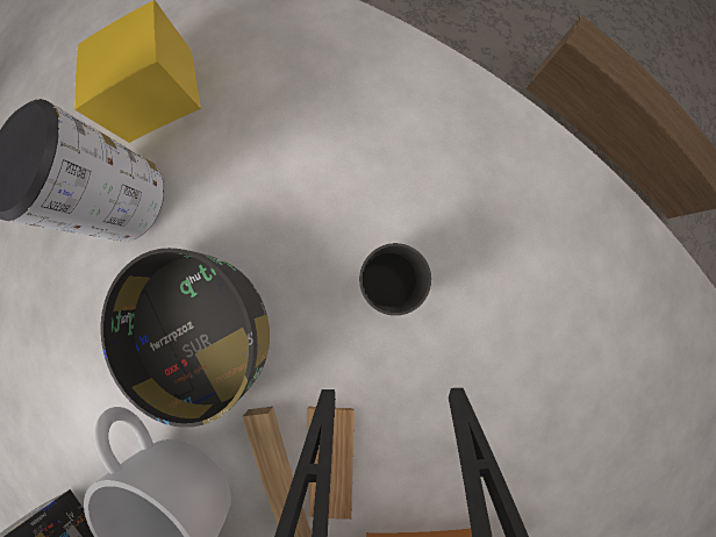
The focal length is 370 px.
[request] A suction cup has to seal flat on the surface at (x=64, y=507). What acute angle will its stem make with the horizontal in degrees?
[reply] Approx. 0 degrees
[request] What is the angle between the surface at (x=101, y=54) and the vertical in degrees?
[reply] Approx. 90 degrees
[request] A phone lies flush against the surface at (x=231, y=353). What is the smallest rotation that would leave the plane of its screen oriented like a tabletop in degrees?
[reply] Approx. 0 degrees
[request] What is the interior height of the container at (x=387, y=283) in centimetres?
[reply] Approx. 4.2 cm
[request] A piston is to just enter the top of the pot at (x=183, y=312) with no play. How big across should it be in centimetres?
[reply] Approx. 10.5 cm
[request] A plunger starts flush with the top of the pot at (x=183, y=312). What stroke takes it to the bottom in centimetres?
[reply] Approx. 3.6 cm
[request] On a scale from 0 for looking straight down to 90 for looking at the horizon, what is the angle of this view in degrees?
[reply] Approx. 2 degrees
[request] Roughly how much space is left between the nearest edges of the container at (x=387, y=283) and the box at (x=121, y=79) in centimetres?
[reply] Approx. 17.2 cm
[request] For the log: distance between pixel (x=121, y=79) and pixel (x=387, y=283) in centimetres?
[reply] Approx. 21.7 cm
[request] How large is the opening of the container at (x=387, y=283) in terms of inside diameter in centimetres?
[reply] Approx. 3.5 cm
